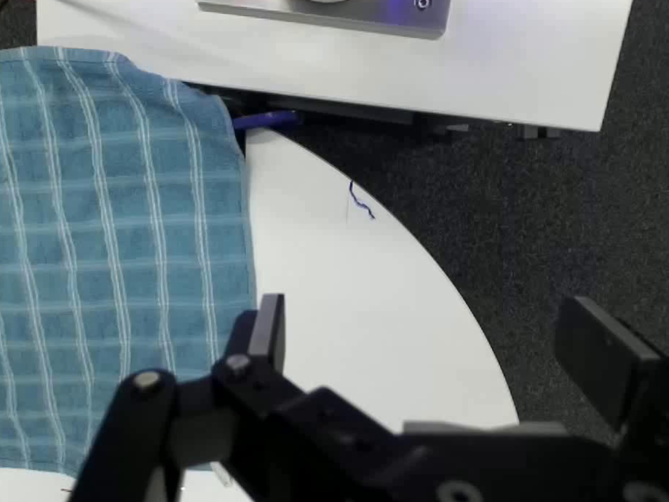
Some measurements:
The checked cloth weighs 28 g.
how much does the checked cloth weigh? The checked cloth weighs 28 g.
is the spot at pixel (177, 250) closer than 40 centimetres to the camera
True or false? false
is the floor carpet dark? Yes, the floor is a dark grey carpet.
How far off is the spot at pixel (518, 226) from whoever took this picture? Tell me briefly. 130.3 centimetres from the camera.
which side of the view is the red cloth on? left side, but it's blue
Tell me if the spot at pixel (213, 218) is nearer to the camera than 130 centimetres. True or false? true
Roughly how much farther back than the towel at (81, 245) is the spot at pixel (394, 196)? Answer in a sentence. The spot at pixel (394, 196) sits 70.3 centimetres further back.
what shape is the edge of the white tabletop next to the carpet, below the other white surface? curved, like an arc
